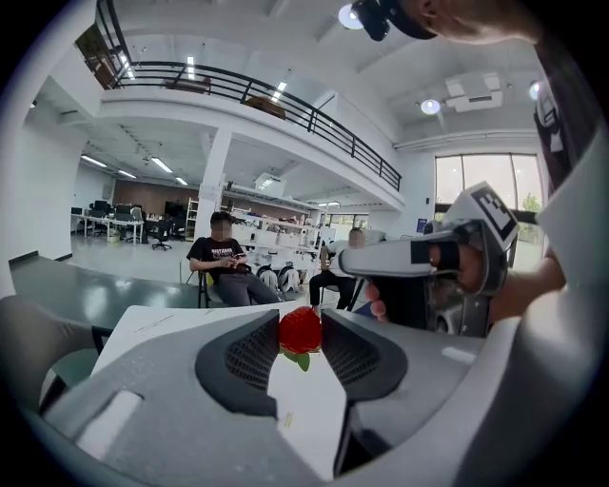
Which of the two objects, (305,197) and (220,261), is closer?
(220,261)

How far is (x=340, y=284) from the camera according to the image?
1.74m

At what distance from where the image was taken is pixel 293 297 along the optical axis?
2.25m

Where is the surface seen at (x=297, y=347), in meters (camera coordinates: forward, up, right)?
(0.097, -0.083, -0.004)

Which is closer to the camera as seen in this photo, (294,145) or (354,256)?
(354,256)

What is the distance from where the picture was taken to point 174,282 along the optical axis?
5.655 ft

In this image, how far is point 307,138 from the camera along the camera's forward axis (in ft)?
7.04

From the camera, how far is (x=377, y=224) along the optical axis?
5008mm

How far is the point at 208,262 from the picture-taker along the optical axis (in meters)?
1.05

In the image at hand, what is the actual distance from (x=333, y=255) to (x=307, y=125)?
2.66 meters

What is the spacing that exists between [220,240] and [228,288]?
0.47 m

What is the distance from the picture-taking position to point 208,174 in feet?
5.37

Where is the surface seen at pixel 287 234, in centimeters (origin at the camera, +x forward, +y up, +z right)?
(244.6, 12.3, -25.9)

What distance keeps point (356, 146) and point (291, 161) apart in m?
1.84

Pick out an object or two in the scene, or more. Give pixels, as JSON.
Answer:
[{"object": "small red strawberry", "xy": [300, 330]}]

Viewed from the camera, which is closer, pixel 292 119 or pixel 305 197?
pixel 292 119

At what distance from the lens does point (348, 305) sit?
1725mm

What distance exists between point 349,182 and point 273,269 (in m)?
2.43
